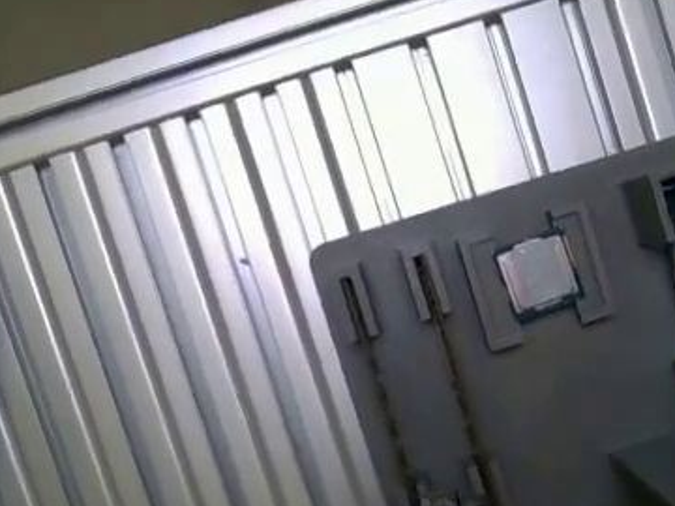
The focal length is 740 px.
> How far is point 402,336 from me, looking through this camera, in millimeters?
approx. 364 millimeters
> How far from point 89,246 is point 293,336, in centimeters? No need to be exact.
approx. 11 centimeters
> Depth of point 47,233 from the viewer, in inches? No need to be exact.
approx. 15 inches
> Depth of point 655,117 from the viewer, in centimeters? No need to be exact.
approx. 37 centimeters
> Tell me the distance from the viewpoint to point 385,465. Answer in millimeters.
approx. 364 millimeters
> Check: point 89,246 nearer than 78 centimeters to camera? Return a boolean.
true
